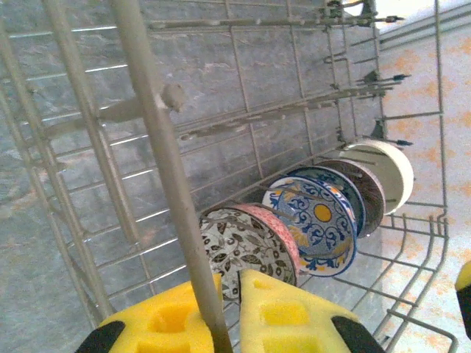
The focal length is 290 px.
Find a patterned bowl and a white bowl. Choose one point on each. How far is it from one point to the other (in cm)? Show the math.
Patterned bowl: at (231, 244), depth ~ 29.3 cm
White bowl: at (390, 165), depth ~ 40.7 cm
Difference in the image plane ~ 24.0 cm
Depth difference = 40.7 - 29.3 = 11.4 cm
Total distance = sqrt(difference in the image plane**2 + depth difference**2) = sqrt(24.0**2 + 11.4**2) = 26.6 cm
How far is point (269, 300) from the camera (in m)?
0.07
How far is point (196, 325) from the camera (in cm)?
6.0
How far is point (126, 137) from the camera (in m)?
0.29
